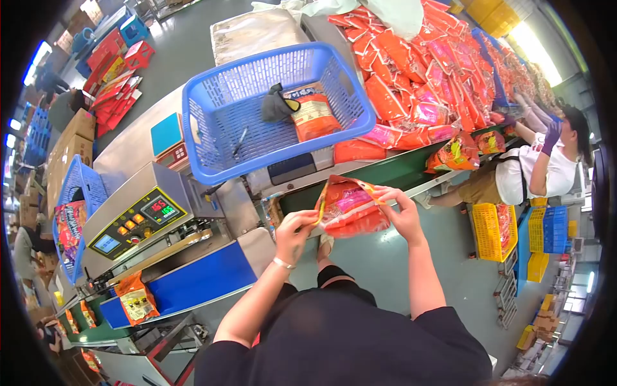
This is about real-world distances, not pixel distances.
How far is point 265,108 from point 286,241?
53.5cm

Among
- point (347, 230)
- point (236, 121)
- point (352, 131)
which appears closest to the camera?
point (347, 230)

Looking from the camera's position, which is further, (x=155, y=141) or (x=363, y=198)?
(x=155, y=141)

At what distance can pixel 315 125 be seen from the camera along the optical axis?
0.673 metres

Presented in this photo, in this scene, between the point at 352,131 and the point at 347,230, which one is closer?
the point at 347,230

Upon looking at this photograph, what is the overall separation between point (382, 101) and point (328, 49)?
285 mm

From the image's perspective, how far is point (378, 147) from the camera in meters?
0.699

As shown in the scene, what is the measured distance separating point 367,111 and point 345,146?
0.192 meters

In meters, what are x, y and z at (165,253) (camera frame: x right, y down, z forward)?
(-0.401, 0.164, 0.436)

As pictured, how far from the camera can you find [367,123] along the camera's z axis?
1.785ft

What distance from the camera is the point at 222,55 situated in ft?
2.488

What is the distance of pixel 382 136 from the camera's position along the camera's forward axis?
2.169 feet

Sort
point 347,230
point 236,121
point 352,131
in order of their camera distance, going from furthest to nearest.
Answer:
point 236,121 > point 352,131 > point 347,230

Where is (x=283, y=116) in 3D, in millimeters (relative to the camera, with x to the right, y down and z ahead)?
(-88, -291, 689)

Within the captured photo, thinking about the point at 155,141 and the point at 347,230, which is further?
the point at 155,141

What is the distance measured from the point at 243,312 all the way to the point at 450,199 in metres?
1.607

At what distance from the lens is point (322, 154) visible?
741 mm

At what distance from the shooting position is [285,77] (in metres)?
0.699

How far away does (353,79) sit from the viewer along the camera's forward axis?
1.850ft

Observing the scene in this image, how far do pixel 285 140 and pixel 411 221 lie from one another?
20.93 inches

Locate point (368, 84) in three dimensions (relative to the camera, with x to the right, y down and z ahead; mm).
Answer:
(236, -423, 646)

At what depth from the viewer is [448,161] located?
59.7cm

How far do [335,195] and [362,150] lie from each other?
29.7cm
